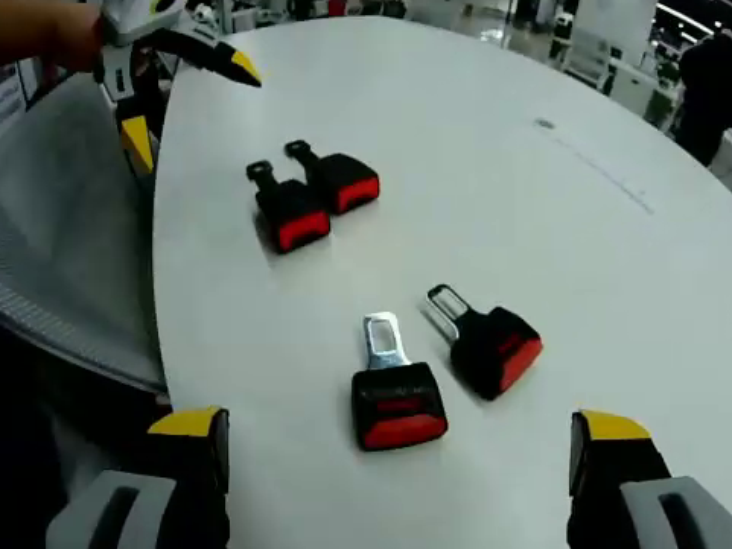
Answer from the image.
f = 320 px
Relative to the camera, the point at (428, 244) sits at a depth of 283 millimeters.
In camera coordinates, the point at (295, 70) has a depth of 636 millimeters.
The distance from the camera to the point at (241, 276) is 258 millimeters.
